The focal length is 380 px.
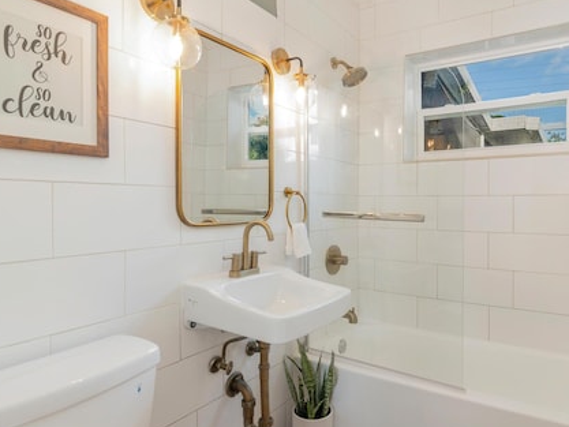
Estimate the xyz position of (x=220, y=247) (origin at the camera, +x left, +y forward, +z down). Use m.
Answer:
(0.25, 1.57, 0.14)

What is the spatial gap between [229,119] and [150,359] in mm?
975

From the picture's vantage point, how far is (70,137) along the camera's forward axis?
112cm

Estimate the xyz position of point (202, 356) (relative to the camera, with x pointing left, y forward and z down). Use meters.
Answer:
(0.30, 1.49, 0.55)

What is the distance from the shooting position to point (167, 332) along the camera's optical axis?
4.48 feet

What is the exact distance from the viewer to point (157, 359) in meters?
1.08

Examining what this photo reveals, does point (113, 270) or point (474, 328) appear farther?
point (474, 328)

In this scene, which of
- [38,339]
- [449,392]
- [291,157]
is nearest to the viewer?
[38,339]

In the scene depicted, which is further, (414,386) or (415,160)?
(415,160)

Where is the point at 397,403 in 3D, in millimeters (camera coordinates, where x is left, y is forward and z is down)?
(-511, 1635, 846)

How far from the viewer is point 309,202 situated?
2.05 m

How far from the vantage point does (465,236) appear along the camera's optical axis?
2.13 metres

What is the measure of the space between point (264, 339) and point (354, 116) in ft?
5.10

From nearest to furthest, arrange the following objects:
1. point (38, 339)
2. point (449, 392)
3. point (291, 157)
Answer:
1. point (38, 339)
2. point (449, 392)
3. point (291, 157)

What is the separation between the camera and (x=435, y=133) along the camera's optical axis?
7.39 ft

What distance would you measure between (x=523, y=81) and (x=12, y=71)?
2.36 meters

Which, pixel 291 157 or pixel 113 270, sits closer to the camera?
pixel 113 270

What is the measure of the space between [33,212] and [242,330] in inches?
26.3

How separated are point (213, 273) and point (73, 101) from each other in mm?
751

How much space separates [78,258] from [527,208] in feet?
6.82

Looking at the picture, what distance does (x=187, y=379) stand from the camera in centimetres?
143

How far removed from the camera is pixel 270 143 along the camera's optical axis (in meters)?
1.80

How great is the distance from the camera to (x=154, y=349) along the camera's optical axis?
1.09 meters
